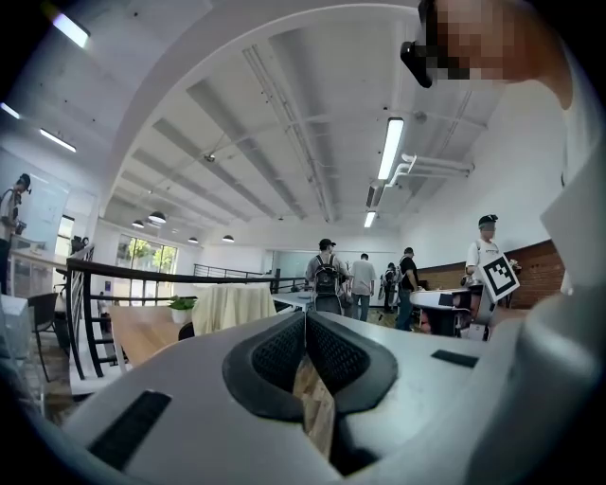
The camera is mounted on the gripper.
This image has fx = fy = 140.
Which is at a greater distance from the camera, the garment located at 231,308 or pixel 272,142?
Pixel 272,142.
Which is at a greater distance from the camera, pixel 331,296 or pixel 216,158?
Pixel 216,158.
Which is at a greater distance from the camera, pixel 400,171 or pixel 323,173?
Pixel 323,173.
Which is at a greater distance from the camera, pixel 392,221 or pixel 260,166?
Pixel 392,221.
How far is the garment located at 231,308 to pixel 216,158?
~4.1 m.
